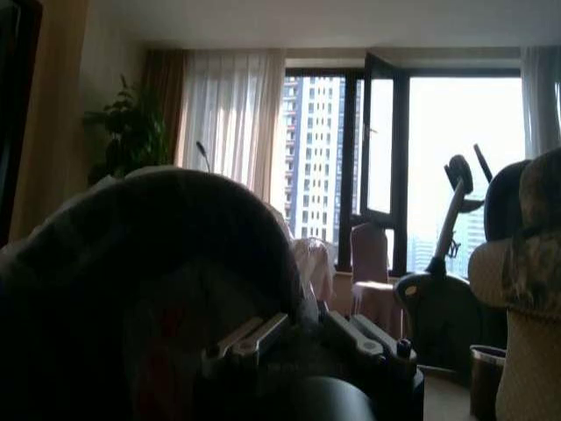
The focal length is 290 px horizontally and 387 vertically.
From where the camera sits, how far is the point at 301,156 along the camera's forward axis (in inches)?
134.89

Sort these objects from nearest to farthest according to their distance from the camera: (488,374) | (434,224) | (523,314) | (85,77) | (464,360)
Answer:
(523,314) < (488,374) < (464,360) < (85,77) < (434,224)

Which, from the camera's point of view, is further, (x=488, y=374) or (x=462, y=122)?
(x=462, y=122)

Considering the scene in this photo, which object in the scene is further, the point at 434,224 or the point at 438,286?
the point at 434,224

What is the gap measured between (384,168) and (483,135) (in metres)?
1.137

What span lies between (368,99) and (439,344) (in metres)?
1.995

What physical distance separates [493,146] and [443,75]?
0.822 m

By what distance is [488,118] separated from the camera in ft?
10.610

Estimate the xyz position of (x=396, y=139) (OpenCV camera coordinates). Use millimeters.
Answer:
(1350, -673, 3349)

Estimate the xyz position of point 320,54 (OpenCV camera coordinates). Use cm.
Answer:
(45.5, -143.7, 338.2)

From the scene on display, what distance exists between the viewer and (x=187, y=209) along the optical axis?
0.221 meters

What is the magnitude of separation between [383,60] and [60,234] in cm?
365.8

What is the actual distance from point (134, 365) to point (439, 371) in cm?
240.0

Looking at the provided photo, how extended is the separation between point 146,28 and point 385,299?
3324mm

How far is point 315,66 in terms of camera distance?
3.470m

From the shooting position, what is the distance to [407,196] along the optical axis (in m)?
3.242

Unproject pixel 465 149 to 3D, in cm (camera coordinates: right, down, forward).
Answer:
(208.3, -56.4, 320.5)

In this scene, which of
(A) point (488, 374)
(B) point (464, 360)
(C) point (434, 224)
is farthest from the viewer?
(C) point (434, 224)

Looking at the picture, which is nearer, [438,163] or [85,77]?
[85,77]

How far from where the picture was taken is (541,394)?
1.010 metres

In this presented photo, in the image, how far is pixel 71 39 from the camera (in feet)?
8.682

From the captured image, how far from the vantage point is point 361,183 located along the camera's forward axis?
3047 mm

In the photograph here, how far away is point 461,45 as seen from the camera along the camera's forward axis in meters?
3.110
